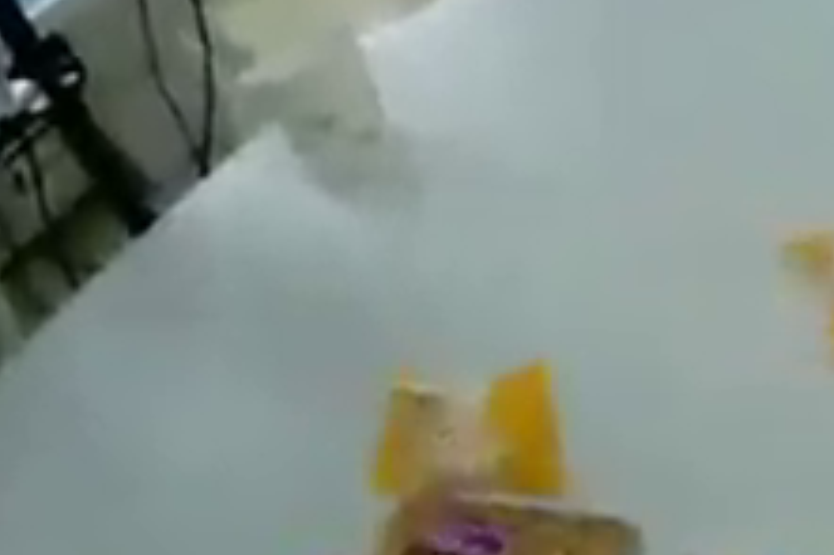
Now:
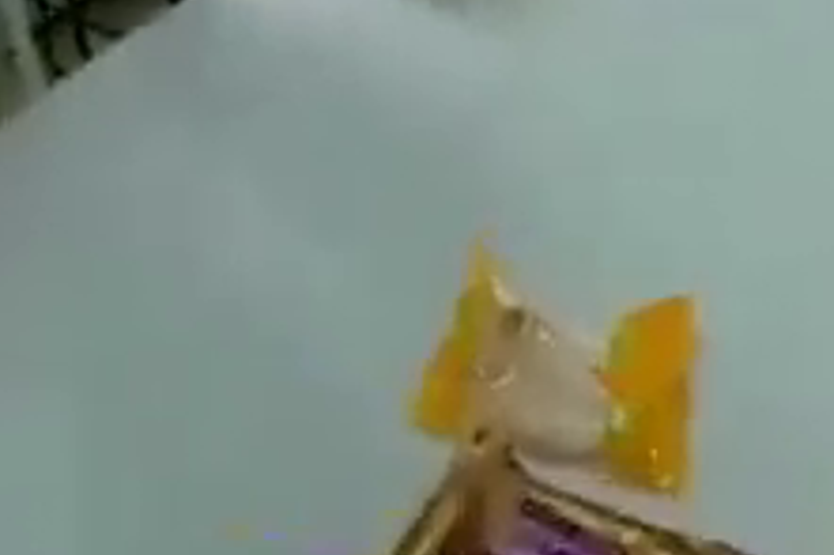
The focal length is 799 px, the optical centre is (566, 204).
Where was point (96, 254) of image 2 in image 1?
[122, 431]
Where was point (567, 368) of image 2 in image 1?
[463, 423]
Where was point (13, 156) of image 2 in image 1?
[33, 372]
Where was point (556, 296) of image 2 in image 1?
[454, 380]
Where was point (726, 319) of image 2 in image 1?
[578, 372]
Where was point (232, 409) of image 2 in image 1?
[247, 512]
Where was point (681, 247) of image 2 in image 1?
[542, 332]
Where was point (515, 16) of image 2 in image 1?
[405, 193]
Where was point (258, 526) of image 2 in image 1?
out of view
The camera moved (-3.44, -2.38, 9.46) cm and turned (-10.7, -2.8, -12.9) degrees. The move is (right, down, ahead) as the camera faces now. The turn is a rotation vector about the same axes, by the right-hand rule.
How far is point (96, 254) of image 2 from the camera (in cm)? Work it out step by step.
In image 1: (122, 431)
Lens distortion: too large to triangulate
Estimated depth ≈ 28.5 cm
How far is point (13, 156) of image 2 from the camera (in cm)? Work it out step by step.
In image 1: (33, 372)
Lens distortion: too large to triangulate
Estimated depth ≈ 34.8 cm
